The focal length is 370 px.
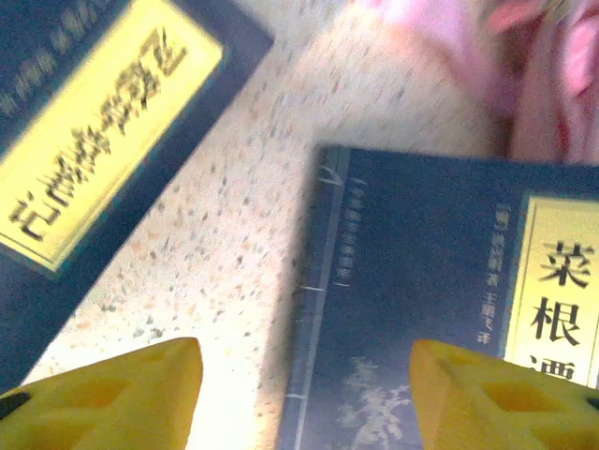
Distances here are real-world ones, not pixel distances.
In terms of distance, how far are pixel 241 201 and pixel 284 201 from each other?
0.068 feet

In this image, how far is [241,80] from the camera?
129mm

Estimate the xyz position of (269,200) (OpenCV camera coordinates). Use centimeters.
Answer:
(-1.4, -1.1, 16.6)

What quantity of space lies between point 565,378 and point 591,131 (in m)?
0.12

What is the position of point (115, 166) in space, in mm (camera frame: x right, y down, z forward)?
(-61, -19, 120)

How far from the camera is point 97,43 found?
0.368 feet

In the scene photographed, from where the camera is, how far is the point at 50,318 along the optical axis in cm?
11.7

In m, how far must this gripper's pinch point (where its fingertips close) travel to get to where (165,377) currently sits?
0.04

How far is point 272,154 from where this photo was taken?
0.537 ft

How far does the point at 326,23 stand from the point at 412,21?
0.178ft

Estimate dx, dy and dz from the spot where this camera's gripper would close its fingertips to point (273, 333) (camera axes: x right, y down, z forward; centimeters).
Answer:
(-1.4, 1.8, 8.4)

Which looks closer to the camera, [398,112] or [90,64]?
[90,64]

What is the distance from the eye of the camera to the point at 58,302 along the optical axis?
0.384 feet

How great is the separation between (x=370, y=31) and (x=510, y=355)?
0.16 metres

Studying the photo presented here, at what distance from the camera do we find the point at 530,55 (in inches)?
7.68

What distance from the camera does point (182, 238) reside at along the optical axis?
0.492 ft

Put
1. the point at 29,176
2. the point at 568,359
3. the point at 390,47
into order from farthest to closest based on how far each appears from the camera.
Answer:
the point at 390,47 → the point at 568,359 → the point at 29,176

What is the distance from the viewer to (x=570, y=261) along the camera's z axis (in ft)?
0.45

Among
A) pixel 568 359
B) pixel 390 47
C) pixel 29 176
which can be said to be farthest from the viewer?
pixel 390 47

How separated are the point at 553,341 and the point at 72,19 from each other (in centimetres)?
20.0

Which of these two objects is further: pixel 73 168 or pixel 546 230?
pixel 546 230

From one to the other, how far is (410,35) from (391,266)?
12.4 centimetres

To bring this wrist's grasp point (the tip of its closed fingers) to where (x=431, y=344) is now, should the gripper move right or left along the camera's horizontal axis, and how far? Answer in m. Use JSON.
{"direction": "right", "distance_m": 0.029}

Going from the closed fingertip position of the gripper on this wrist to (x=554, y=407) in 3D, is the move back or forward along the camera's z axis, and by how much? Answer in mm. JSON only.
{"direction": "back", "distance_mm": 32}

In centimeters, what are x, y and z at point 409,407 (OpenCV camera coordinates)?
(4.6, 7.6, 15.1)

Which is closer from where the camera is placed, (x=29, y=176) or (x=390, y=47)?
(x=29, y=176)

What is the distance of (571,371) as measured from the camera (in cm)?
13.6
